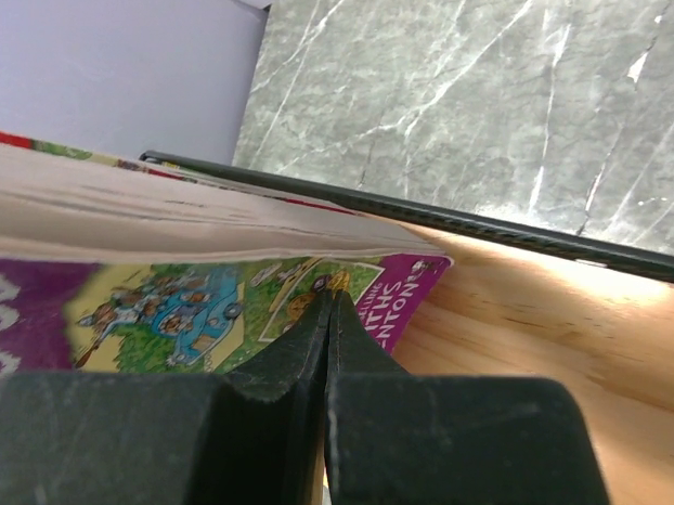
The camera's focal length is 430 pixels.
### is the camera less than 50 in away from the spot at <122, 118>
yes

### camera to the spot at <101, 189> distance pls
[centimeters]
Close to 9.6 cm.

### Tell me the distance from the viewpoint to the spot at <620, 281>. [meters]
About 0.140 m from the camera.

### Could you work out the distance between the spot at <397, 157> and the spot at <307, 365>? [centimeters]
~37.0 cm

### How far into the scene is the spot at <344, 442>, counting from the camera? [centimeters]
The spot at <344, 442> sits about 3.1 cm away.

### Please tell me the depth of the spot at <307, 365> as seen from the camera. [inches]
Roughly 3.2 in from the viewpoint.

